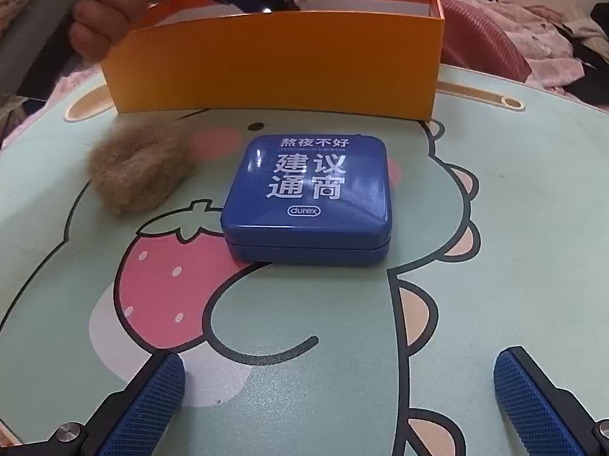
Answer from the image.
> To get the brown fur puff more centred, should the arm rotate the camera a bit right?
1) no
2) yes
1
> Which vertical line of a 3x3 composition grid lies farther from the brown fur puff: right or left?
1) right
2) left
1
